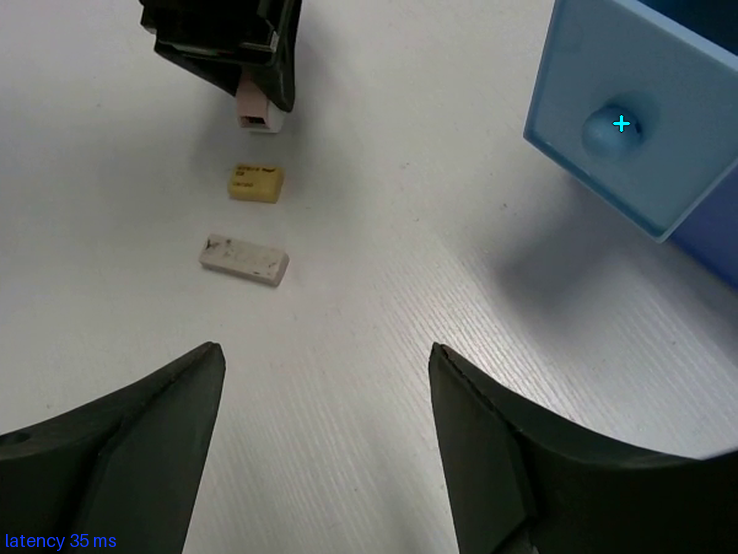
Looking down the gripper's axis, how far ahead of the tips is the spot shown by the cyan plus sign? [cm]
About 6.7 cm.
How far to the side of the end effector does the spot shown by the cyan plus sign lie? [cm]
9.9 cm right.
